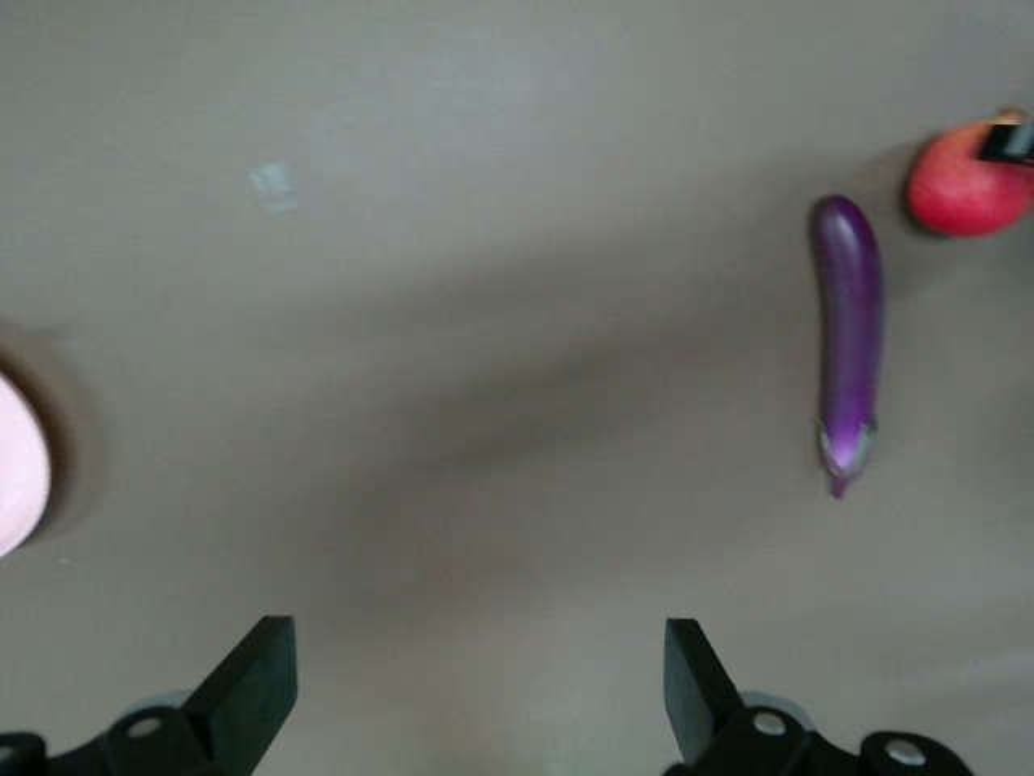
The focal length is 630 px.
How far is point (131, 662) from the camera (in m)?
0.54
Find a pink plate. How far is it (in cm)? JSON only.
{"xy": [23, 443], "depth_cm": 46.2}
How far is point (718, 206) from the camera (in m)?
0.46
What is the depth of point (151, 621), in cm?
53.2
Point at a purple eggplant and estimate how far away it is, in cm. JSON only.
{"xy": [842, 233], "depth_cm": 44.4}
